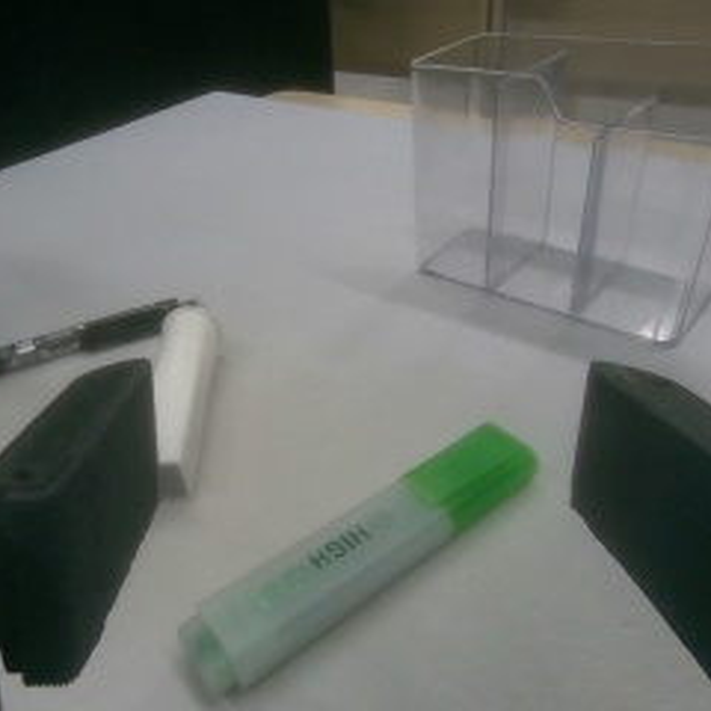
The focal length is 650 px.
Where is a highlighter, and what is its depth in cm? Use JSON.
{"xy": [362, 558], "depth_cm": 17.8}
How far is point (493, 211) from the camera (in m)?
0.286
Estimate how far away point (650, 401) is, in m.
0.081
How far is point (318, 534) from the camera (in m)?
0.188
